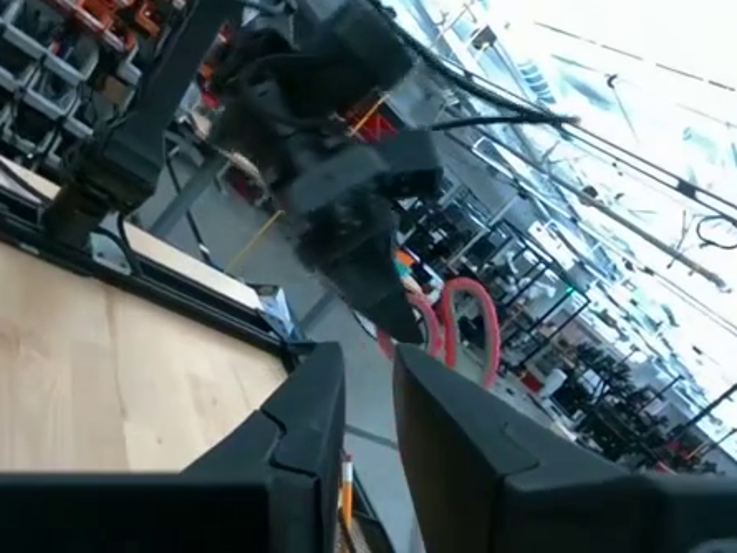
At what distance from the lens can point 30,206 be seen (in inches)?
22.01

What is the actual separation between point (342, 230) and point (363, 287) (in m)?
0.041

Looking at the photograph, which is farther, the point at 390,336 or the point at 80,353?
the point at 80,353

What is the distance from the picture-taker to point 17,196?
1.821ft

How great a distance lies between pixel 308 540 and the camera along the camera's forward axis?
52 millimetres

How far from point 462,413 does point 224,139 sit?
0.343 m

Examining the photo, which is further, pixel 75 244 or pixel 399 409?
pixel 75 244

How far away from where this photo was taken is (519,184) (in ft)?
18.215

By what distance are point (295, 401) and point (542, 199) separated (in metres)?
5.740

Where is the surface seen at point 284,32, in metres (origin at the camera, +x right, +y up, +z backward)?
(-0.059, 0.168, -0.361)

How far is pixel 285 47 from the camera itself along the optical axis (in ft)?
1.184

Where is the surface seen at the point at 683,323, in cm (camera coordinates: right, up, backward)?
(271.6, -41.0, -492.8)

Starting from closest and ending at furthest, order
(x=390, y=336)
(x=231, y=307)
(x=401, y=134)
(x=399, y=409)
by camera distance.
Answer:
(x=399, y=409), (x=390, y=336), (x=401, y=134), (x=231, y=307)

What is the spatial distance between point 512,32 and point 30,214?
18.080 feet

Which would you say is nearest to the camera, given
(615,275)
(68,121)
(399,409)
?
(399,409)

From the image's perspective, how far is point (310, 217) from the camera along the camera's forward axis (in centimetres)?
30.2

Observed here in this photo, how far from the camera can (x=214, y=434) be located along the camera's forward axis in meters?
0.543

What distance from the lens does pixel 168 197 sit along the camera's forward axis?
3329 millimetres

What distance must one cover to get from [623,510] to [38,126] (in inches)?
87.76

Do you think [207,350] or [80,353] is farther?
[207,350]

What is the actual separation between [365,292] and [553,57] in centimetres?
546.2

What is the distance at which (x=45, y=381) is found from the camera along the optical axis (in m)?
0.421

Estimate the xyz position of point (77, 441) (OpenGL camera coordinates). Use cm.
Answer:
(-23.0, -13.1, -40.0)
